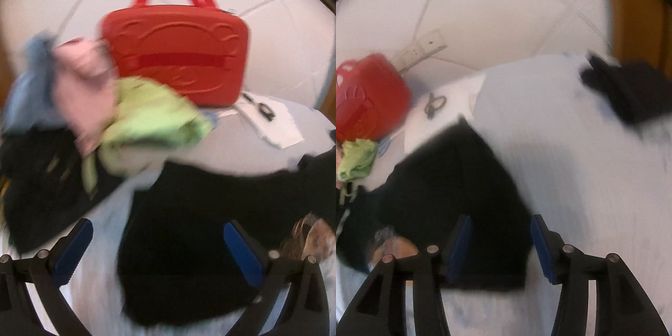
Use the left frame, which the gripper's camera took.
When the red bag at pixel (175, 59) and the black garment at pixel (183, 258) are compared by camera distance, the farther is the red bag.
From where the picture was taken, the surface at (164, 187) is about 20.0 cm away.
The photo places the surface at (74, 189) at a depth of 18.5 cm.
